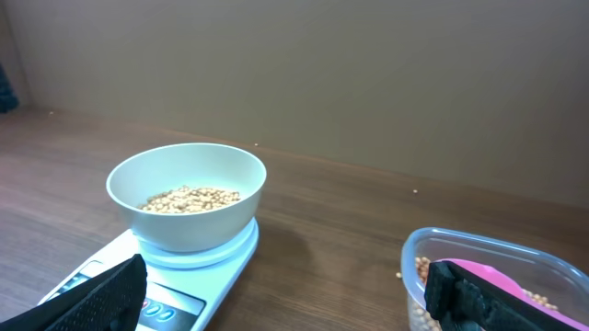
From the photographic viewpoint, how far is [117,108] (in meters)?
0.774

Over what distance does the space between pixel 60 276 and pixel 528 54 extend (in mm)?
709

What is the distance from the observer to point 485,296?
0.071 m

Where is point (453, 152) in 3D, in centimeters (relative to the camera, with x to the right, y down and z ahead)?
(30.6, -2.4, 56.2)

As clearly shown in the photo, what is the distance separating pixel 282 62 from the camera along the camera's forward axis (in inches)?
23.44

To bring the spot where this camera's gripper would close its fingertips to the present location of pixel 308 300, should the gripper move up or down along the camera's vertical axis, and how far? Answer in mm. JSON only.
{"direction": "down", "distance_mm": 107}

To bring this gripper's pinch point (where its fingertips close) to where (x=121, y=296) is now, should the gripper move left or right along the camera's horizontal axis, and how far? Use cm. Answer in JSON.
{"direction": "left", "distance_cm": 4.6}

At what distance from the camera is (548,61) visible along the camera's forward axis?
1.525 feet

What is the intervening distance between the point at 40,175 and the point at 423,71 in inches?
27.17

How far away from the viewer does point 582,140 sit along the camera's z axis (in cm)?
49.1

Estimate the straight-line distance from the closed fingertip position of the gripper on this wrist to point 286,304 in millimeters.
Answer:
238

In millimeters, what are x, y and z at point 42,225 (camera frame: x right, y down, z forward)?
(-328, 81, 390)

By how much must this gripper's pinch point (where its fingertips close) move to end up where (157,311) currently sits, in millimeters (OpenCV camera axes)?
(-121, 98, 173)

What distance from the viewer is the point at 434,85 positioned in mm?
526

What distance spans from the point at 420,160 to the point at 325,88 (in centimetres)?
23.5

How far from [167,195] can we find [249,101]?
13.00 inches

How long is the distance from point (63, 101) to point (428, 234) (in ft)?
3.173

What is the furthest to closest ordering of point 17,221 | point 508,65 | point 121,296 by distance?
point 508,65, point 17,221, point 121,296

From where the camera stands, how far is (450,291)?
0.280ft

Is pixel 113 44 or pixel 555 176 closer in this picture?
pixel 555 176

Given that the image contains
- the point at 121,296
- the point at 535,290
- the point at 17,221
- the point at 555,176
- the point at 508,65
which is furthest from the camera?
the point at 555,176

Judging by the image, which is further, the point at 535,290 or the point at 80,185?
the point at 80,185

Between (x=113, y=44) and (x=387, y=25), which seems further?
(x=113, y=44)

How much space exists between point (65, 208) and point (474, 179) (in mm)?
693

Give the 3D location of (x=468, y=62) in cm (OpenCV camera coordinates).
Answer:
(29.9, -17.1, 49.8)

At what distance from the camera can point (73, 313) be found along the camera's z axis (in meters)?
0.063

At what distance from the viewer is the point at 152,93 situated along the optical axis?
28.38 inches
